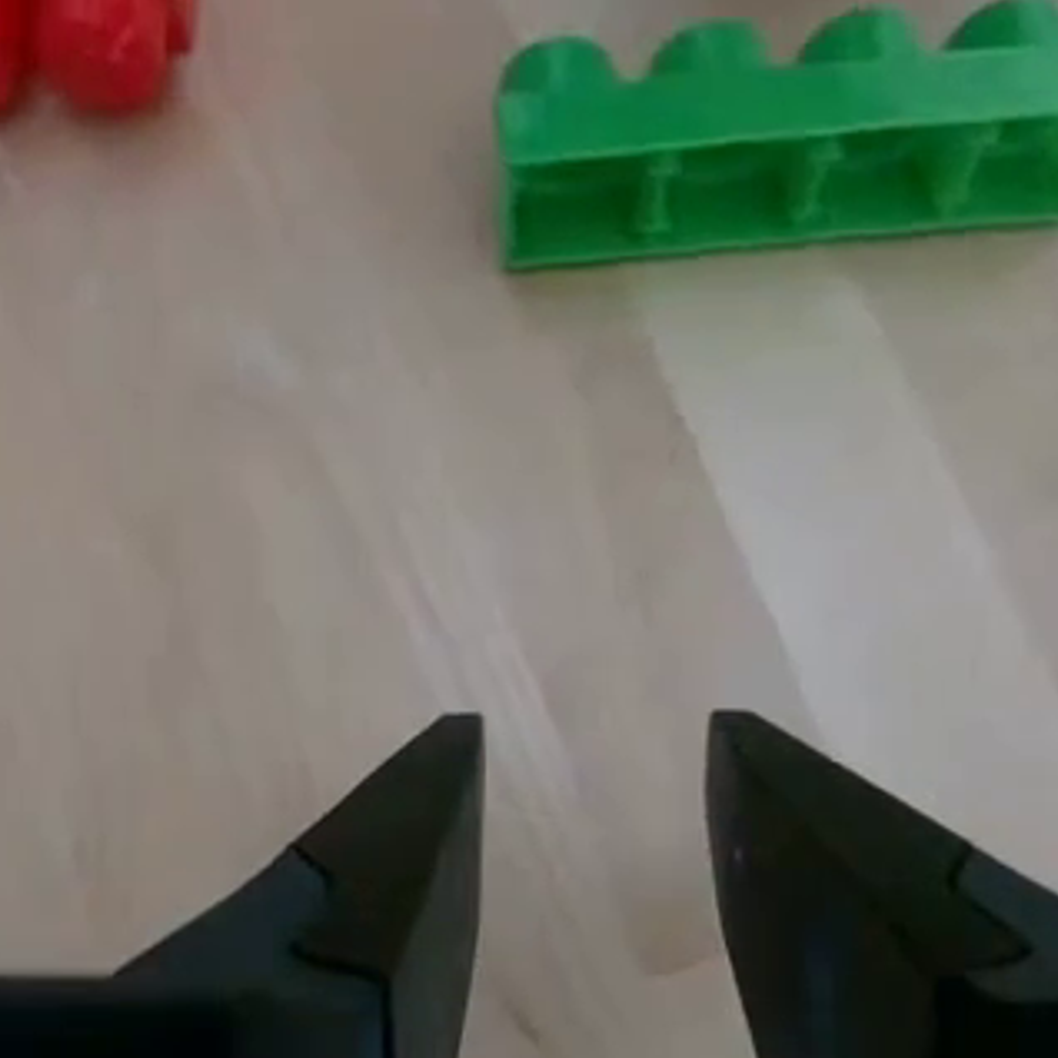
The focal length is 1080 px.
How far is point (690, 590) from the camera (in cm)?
21.2
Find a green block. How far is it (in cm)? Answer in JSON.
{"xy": [880, 141], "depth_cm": 20.9}
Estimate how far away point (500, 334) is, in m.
0.227
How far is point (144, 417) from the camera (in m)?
0.223
